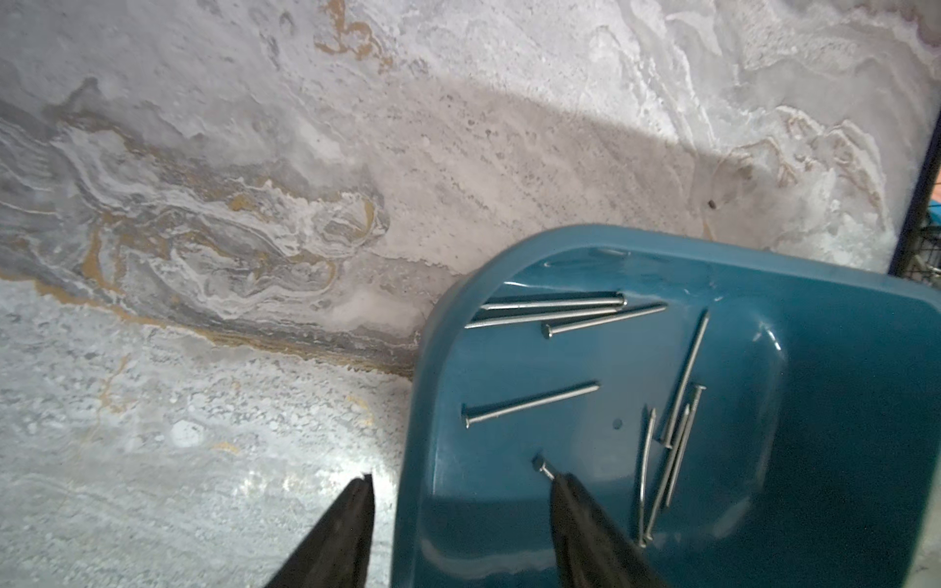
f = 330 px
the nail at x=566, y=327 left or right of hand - right
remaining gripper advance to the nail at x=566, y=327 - 7cm
